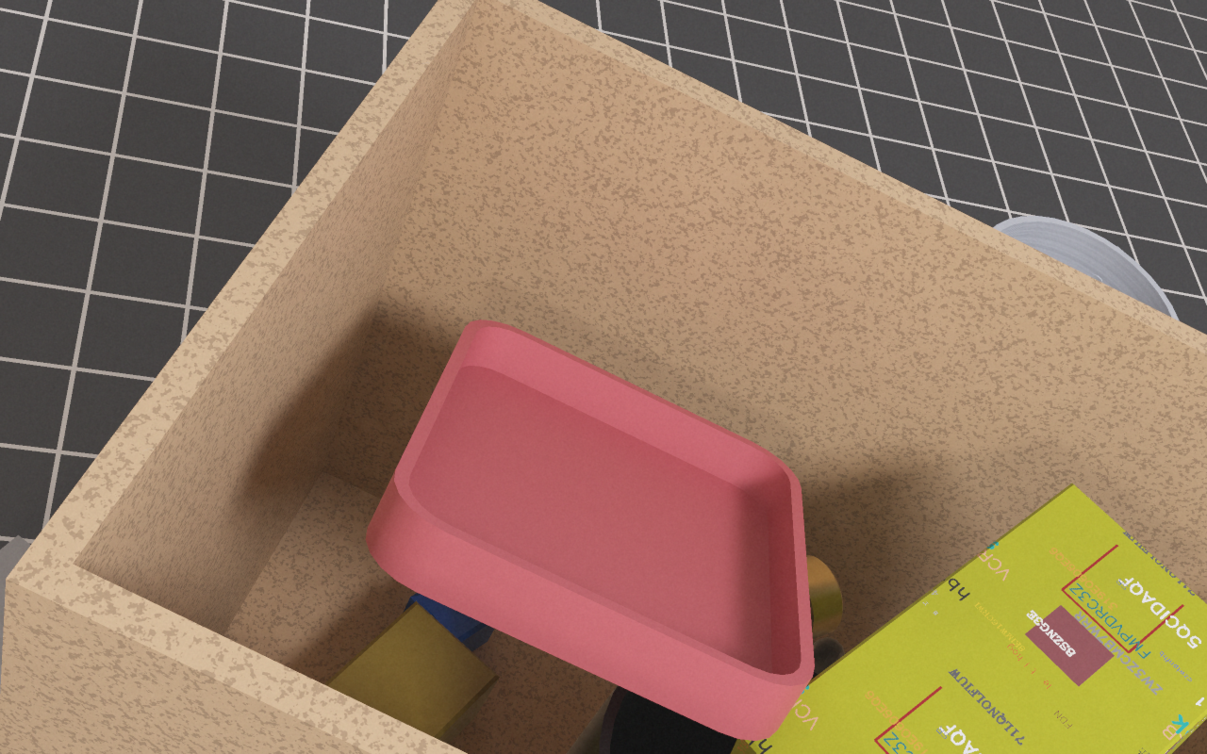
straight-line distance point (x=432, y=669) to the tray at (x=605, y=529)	0.133 metres.
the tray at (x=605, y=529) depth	0.356 metres.
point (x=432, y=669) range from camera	0.465 metres.
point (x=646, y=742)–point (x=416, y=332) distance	0.146 metres.
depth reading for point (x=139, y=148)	0.598 metres.
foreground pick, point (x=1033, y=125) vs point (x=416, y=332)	Point (x=416, y=332).
